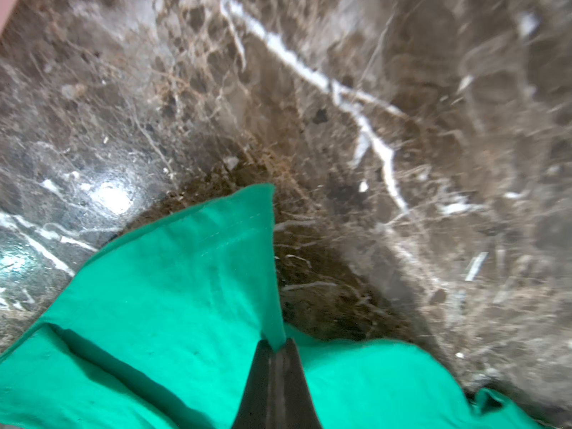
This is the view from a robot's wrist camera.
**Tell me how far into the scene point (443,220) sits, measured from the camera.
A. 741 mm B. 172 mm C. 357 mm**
B

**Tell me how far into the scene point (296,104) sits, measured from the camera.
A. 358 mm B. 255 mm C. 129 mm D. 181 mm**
C

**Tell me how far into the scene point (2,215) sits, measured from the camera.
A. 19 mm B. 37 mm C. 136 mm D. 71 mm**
C

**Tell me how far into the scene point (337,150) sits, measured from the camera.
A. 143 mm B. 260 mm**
A

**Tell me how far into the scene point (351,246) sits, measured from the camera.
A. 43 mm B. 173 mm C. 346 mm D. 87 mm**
B

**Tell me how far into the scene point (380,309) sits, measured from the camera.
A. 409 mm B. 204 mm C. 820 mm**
B

